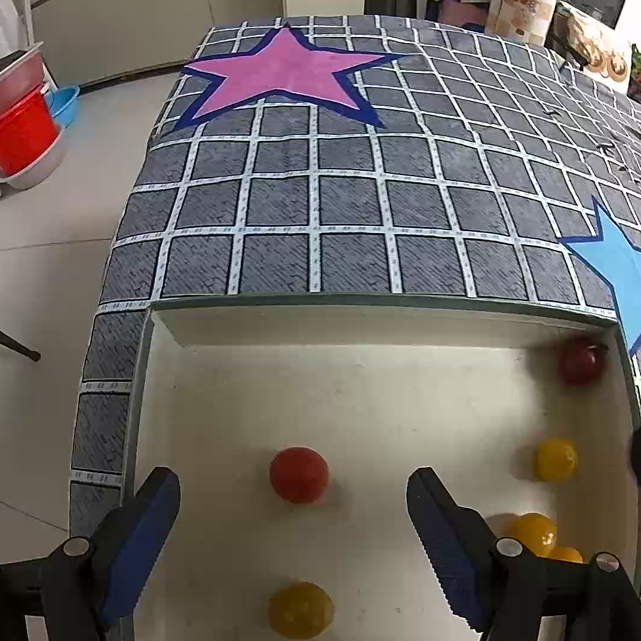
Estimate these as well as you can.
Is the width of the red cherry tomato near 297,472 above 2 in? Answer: no
